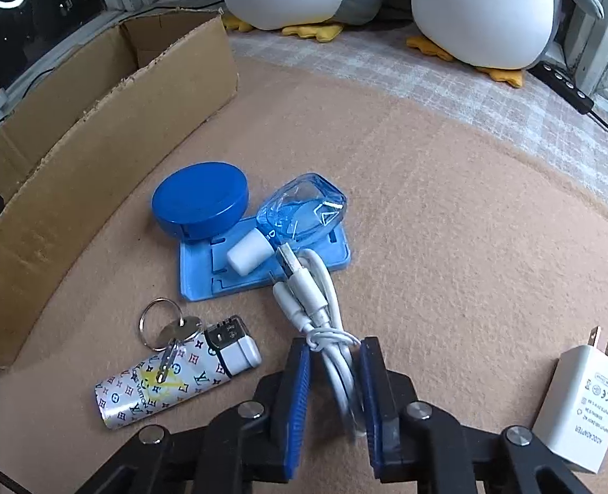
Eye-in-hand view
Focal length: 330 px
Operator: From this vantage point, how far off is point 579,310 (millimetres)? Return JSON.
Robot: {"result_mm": 115}
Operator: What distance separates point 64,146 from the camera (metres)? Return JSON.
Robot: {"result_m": 0.122}
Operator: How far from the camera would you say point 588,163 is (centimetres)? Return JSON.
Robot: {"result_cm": 15.9}
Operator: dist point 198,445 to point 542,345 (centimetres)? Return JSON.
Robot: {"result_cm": 14.0}
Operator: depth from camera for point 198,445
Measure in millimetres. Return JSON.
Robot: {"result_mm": 69}
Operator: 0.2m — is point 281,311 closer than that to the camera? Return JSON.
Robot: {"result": true}
